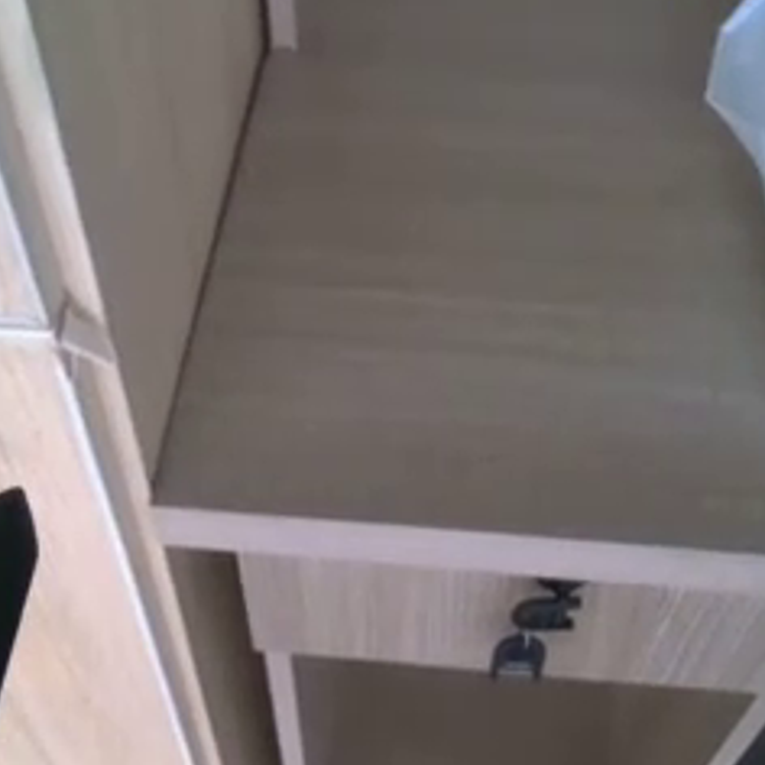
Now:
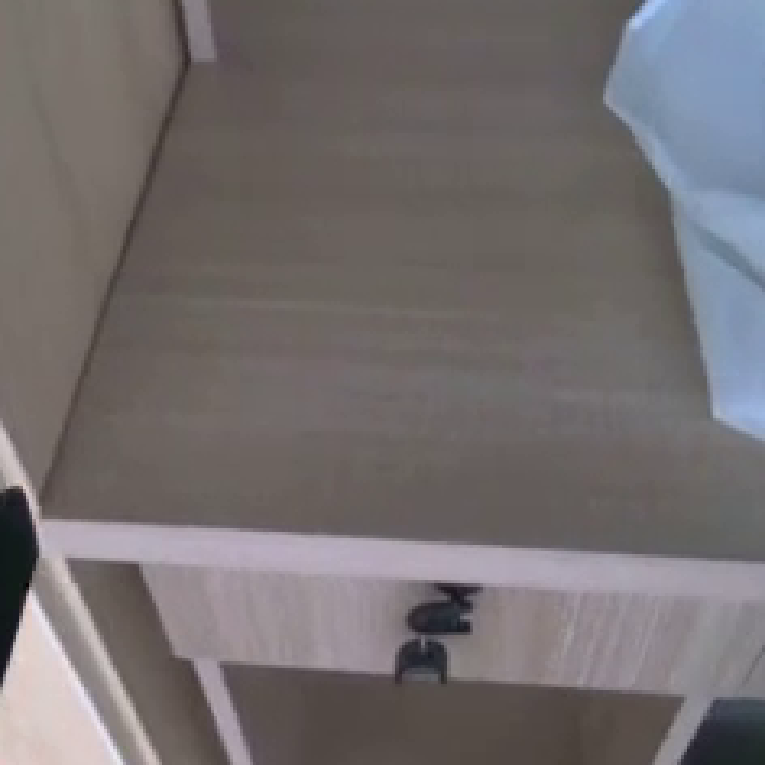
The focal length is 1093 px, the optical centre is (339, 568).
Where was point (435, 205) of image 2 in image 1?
[526, 200]
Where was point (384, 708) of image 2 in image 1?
[410, 702]
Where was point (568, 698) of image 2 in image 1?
[594, 695]
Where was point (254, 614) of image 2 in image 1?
[345, 606]
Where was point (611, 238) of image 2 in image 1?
[703, 237]
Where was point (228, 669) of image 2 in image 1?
[298, 662]
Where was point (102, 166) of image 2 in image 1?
[202, 151]
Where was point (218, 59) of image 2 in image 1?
[299, 47]
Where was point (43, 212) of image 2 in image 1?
[163, 195]
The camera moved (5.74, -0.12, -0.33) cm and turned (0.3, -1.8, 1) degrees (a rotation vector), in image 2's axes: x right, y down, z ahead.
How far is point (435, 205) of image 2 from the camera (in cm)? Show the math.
Same point in image 1: (526, 200)
Lens distortion: small
With the camera's turn undone = (526, 200) rotated by (-0.3, 1.8, -1) degrees = (555, 201)
Disparity in x = 555 - 435 = 120 px
Pixels from centre = 555 - 339 = 216 px
Depth = (focal length * move right - pixels from centre * move ahead) / disparity = (1093 * 5.74 - 216 * (-0.33)) / 120 = (6273.82 - (-71.28)) / 120 = 6345.1 / 120 = 52.9 cm
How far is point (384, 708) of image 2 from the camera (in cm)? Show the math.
Same point in image 1: (410, 702)
Lens distortion: small
With the camera's turn undone = (410, 702) rotated by (-0.3, 1.8, -1) degrees = (447, 707)
Disparity in x = 447 - 384 = 63 px
Pixels from centre = 447 - 339 = 108 px
Depth = (focal length * move right - pixels from centre * move ahead) / disparity = (1093 * 5.74 - 108 * (-0.33)) / 63 = (6273.82 - (-35.64)) / 63 = 6309.46 / 63 = 100.2 cm
